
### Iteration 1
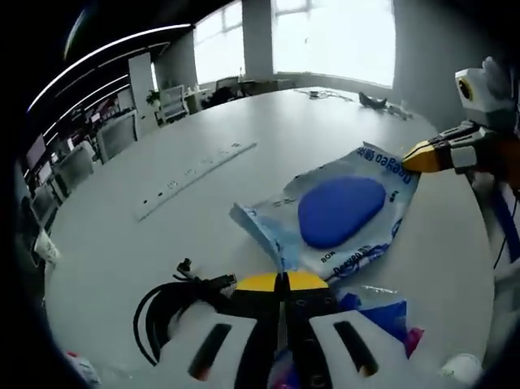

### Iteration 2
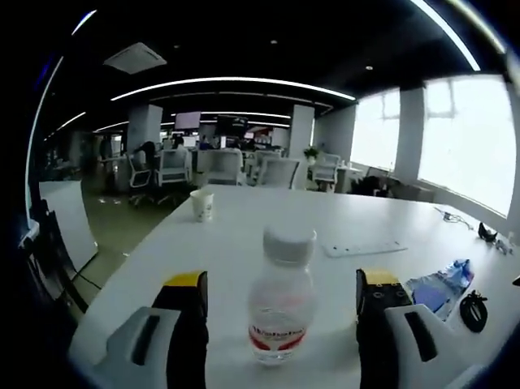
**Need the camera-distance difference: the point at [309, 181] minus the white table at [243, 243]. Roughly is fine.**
2798 millimetres

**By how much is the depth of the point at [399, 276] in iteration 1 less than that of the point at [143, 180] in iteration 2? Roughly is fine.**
1945 millimetres

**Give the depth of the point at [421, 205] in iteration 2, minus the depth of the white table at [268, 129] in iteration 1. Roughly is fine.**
510 millimetres

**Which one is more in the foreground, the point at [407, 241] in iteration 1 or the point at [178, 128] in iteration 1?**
The point at [407, 241] in iteration 1

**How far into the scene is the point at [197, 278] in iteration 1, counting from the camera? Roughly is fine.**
135 millimetres

